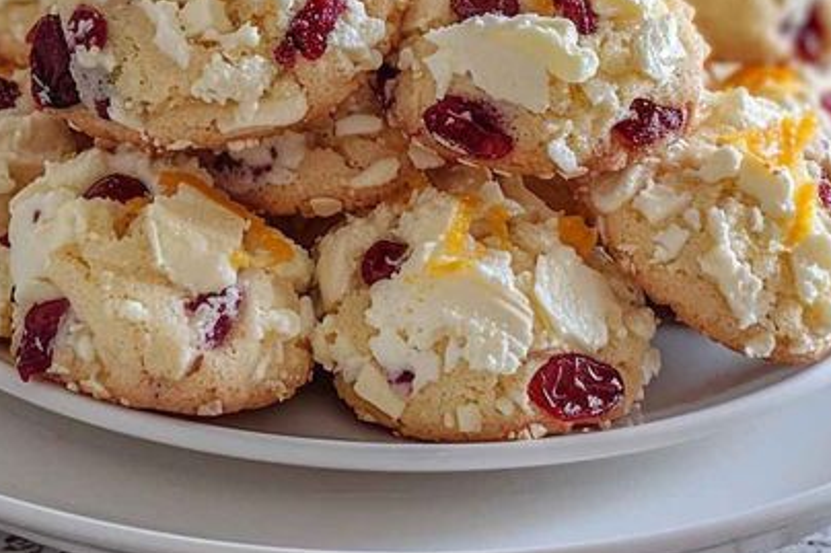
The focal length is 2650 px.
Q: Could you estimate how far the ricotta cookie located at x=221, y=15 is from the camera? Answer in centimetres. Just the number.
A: 37.0
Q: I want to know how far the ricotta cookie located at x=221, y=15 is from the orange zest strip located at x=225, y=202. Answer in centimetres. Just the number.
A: 2.7
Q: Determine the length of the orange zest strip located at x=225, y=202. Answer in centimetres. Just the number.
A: 2.2
